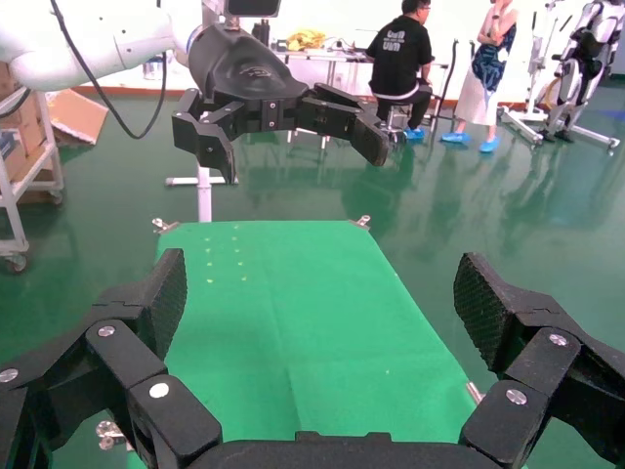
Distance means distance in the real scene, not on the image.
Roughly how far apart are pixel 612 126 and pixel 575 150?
1.067 metres

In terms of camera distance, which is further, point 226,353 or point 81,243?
point 81,243

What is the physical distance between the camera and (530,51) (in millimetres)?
4432

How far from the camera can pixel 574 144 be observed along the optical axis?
4084mm

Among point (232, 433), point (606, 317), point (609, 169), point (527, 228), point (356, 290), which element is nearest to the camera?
point (232, 433)

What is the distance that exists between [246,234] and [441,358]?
590 millimetres

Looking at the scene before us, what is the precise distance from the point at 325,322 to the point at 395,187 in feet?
7.565

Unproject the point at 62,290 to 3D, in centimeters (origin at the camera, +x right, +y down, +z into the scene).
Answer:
(-105.0, 23.6, 174.1)

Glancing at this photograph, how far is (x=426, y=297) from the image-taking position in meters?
2.038

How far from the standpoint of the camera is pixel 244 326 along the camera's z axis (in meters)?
0.844

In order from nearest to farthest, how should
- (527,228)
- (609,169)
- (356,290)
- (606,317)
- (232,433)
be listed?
(232,433), (356,290), (606,317), (527,228), (609,169)

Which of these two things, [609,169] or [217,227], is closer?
[217,227]

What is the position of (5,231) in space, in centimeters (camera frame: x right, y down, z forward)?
(-147.0, -1.7, 196.8)

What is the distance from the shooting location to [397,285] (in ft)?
3.267

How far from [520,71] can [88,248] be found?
4.488 meters

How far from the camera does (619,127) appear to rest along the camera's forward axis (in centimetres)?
456.3

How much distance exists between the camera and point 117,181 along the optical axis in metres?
2.636

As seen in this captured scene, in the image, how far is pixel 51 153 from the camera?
82.93 inches

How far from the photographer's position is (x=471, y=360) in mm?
1717

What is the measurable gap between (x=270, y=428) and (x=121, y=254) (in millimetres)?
1587

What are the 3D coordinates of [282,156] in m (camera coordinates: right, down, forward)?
(-0.241, -0.618, 3.400)

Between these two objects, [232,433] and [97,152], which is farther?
[97,152]

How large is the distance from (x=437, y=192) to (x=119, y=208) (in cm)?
206.9
